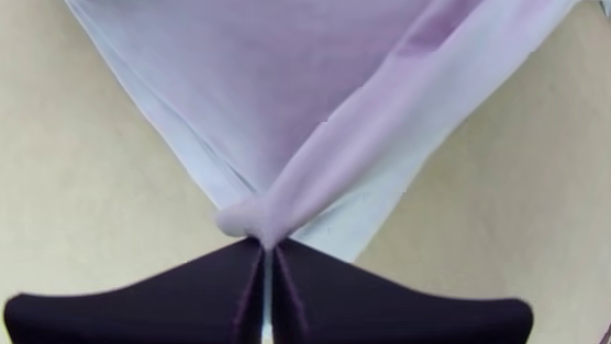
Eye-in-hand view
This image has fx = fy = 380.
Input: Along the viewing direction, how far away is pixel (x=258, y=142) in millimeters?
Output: 189 millimetres.
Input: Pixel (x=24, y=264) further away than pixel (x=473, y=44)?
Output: No.
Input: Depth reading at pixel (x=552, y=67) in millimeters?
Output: 258 millimetres.
